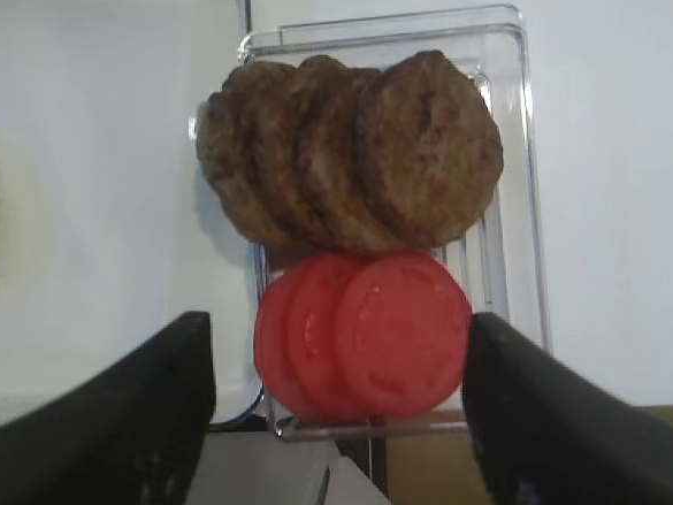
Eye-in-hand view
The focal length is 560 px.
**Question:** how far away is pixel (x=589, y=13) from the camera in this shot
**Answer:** Roughly 30.1 cm.

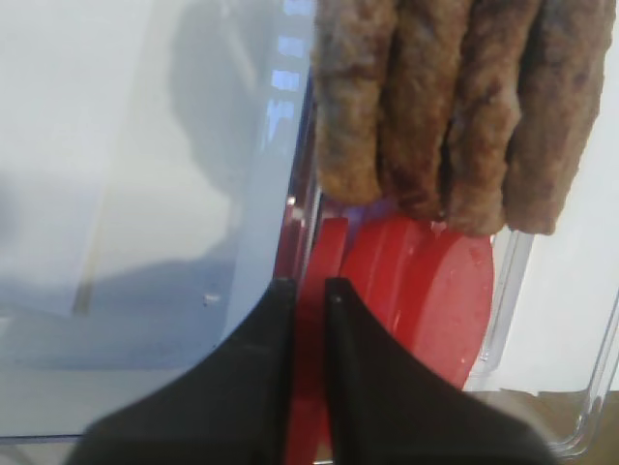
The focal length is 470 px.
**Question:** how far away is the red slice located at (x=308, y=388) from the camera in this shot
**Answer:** Roughly 10.7 cm.

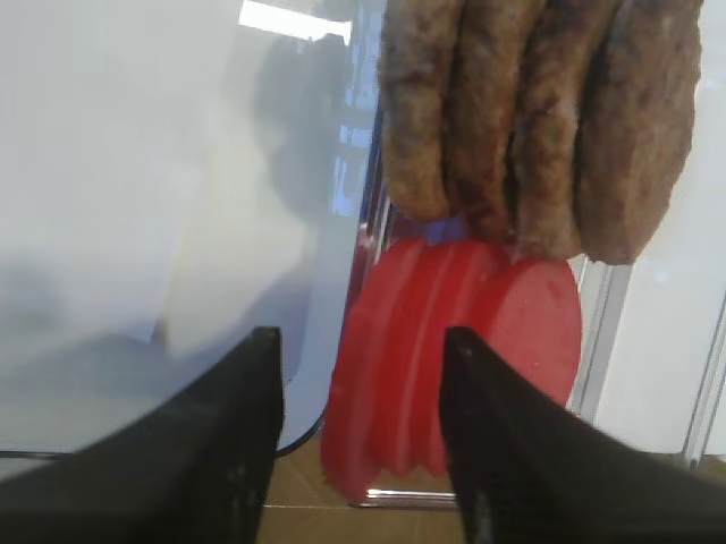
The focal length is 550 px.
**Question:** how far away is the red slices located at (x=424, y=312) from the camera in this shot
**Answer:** Roughly 15.6 cm.

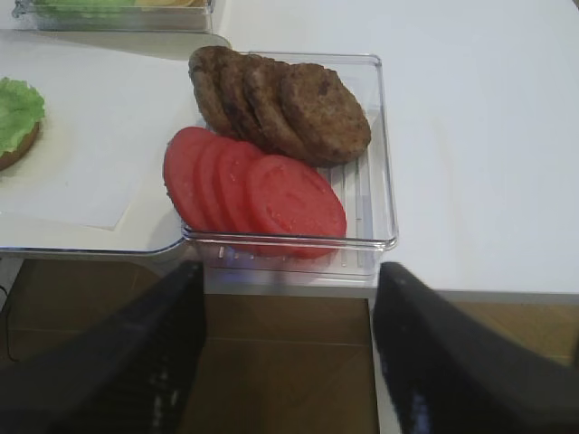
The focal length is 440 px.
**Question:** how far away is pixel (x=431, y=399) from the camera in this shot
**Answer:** Roughly 8.1 cm.

